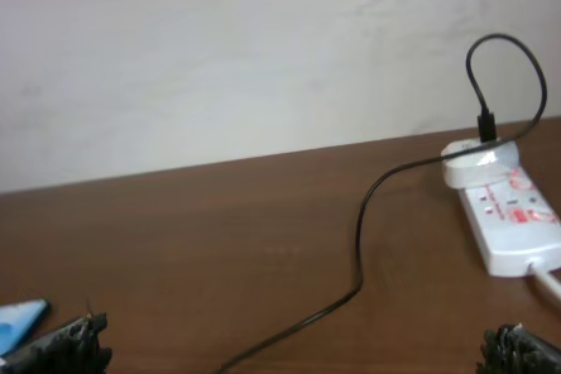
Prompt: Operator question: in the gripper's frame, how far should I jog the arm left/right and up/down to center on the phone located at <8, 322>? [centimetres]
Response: Left by 29 centimetres; down by 22 centimetres.

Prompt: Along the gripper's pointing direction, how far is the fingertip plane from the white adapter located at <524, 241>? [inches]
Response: About 8 inches.

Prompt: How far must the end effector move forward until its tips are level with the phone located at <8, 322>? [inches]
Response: About 10 inches.

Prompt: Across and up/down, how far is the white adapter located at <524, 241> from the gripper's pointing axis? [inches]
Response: Right by 7 inches; down by 4 inches.

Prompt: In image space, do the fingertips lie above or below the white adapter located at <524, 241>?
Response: Below.

